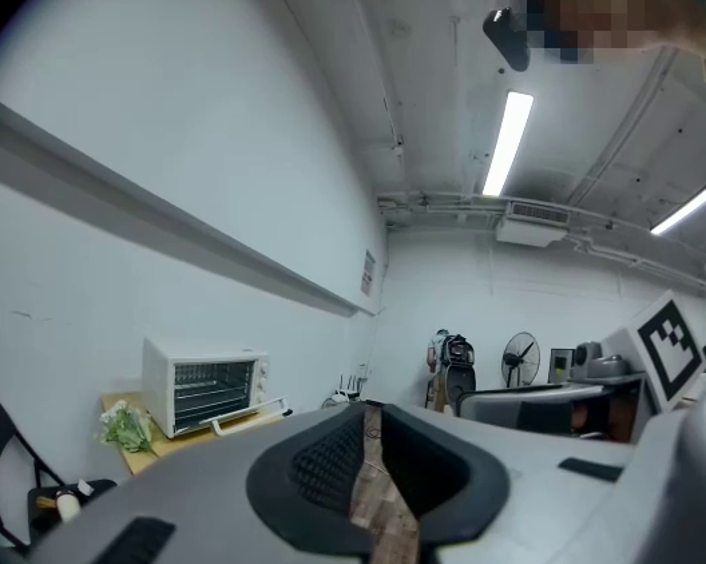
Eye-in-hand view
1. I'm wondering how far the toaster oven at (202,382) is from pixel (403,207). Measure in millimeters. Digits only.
3092
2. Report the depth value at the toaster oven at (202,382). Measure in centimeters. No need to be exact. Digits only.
73
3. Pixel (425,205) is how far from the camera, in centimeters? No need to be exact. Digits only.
256
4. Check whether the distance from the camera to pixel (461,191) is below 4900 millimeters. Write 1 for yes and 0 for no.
1
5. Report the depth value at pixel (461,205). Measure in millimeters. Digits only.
2789
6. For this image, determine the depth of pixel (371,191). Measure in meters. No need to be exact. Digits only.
2.70
